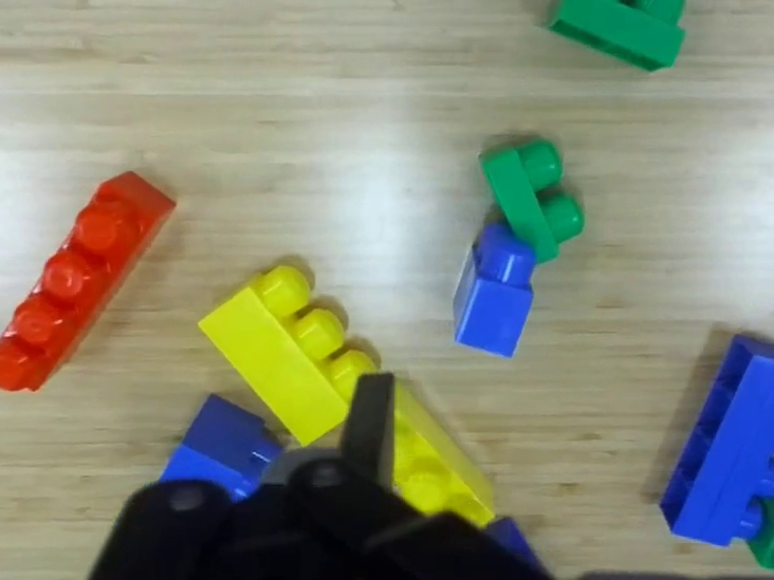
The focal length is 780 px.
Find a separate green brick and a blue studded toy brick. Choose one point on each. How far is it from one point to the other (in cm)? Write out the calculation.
Separate green brick: at (623, 24), depth ≈ 37.3 cm
Blue studded toy brick: at (492, 304), depth ≈ 39.6 cm
Difference in the image plane ≈ 14.8 cm
Depth difference = 39.6 - 37.3 = 2.3 cm
Straight-line distance = √(difference in the image plane² + depth difference²) = √(14.8² + 2.3²) = 15.0 cm
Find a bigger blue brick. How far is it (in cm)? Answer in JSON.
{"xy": [750, 426], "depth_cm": 44.9}
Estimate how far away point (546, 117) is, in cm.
42.1
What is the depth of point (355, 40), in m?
0.405
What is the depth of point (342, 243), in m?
0.443
